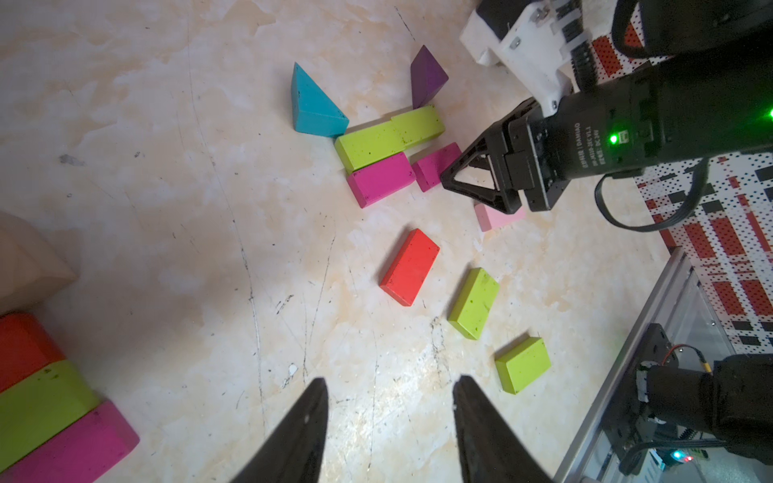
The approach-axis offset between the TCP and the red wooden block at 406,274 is 0.135 m.
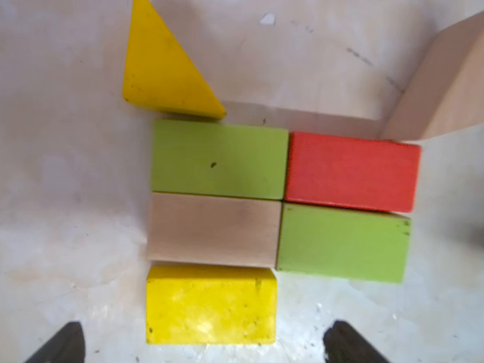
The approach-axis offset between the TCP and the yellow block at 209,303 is 0.033 m.
